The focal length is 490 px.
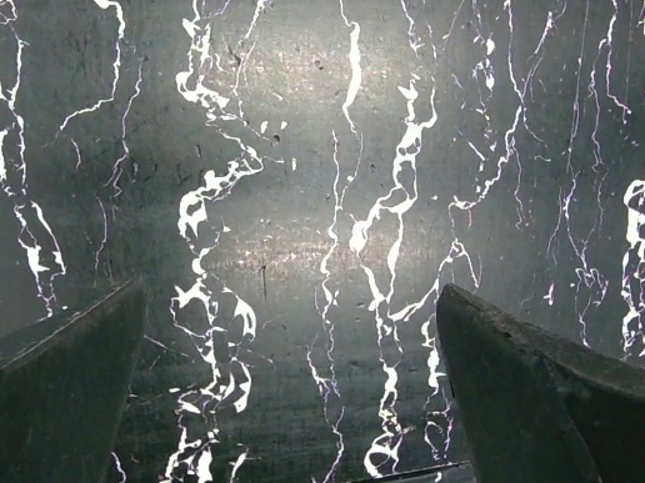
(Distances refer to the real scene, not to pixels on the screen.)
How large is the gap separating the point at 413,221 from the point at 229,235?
120 mm

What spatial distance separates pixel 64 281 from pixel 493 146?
0.922 ft

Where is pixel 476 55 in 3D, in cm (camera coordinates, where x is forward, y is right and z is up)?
(31.2, 9.8, 11.8)

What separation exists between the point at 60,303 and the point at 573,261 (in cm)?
35.0

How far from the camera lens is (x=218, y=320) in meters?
0.30

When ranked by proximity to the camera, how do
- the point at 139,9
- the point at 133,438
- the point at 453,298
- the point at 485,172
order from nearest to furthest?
the point at 453,298 → the point at 139,9 → the point at 133,438 → the point at 485,172

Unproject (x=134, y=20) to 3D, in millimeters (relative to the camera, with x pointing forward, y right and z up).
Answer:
(252, -101, 118)

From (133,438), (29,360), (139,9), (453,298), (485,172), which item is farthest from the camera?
(485,172)

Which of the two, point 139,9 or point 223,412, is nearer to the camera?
point 139,9

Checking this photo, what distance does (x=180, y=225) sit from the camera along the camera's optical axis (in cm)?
28.4

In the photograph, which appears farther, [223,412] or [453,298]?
[223,412]

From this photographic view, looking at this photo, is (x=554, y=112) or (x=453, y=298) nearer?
(x=453, y=298)

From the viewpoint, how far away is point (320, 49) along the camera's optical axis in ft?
0.93

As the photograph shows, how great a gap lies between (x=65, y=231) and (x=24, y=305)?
0.05 metres

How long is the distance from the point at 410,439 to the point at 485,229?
6.43 inches

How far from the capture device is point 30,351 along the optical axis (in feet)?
0.28

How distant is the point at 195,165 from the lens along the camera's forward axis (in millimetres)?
279

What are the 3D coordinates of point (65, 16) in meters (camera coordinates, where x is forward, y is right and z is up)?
(0.243, -0.134, 0.117)

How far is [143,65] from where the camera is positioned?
0.849 ft

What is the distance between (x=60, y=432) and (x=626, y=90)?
15.52 inches

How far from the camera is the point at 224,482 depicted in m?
0.33

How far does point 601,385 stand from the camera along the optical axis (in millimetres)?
74

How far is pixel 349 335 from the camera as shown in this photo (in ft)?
1.09
